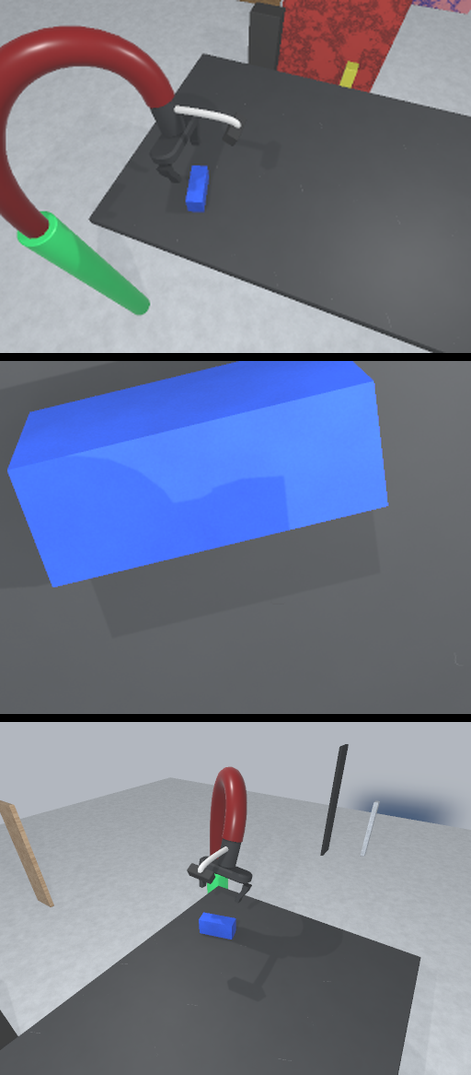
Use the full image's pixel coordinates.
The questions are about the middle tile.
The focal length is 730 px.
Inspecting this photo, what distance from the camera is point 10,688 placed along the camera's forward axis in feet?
0.971

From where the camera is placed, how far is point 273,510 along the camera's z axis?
21.6cm

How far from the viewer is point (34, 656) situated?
0.290 metres

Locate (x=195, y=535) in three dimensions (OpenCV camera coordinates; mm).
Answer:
(-12, -1, 216)

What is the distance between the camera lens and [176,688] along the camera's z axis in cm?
30.7

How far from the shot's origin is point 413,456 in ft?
0.888

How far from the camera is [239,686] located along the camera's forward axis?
31.0cm

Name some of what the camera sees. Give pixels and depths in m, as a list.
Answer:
- block (199, 462): 0.206 m

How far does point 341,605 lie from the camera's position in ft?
0.976

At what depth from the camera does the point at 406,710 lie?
329 mm
